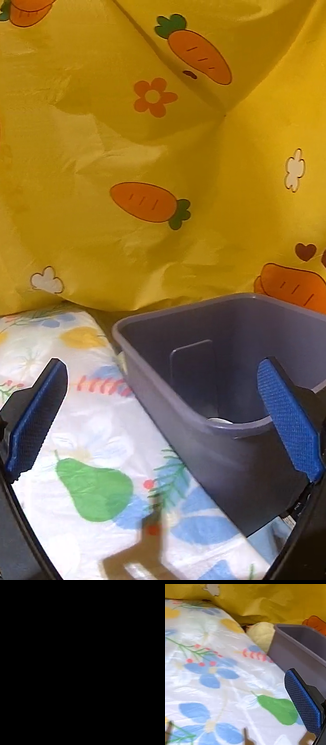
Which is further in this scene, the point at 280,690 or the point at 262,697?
the point at 280,690

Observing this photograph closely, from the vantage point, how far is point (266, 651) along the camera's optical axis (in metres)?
0.483

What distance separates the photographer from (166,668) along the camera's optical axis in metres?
0.254

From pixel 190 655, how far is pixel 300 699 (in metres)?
0.255

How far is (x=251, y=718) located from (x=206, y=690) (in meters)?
0.090

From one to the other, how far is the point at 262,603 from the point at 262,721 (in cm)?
49.9

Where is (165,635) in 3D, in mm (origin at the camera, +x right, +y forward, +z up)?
(-186, 314, 63)

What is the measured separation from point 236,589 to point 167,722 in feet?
1.541

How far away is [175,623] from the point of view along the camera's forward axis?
1.141 feet

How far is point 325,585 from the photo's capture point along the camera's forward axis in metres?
0.478

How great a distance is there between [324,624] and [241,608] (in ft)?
1.120

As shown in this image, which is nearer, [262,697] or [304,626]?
[262,697]

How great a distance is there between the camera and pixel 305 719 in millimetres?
86

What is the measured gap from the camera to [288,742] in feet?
0.719

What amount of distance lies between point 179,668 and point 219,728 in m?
0.135

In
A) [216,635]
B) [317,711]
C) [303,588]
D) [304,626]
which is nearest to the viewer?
[317,711]

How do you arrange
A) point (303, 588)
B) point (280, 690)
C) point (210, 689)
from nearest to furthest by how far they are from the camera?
point (210, 689), point (280, 690), point (303, 588)

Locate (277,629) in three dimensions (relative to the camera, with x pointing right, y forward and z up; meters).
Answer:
(0.075, 0.337, 0.077)

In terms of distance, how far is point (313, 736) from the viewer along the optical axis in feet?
0.771

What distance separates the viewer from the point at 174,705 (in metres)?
0.211

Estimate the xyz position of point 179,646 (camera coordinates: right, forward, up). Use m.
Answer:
(-0.142, 0.306, 0.037)

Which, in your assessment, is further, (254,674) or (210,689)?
(254,674)

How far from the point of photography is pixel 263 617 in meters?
0.627
